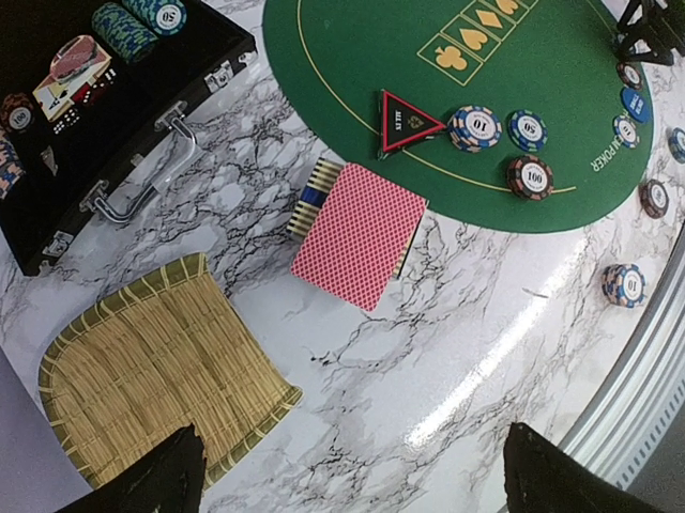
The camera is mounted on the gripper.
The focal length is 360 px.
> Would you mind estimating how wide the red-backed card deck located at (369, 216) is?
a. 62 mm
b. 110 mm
a.
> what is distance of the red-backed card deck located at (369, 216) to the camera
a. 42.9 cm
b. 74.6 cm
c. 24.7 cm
c.
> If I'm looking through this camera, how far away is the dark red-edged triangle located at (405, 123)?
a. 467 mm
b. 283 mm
b.
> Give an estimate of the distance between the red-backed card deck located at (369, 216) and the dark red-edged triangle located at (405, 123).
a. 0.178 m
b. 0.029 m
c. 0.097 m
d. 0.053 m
c.
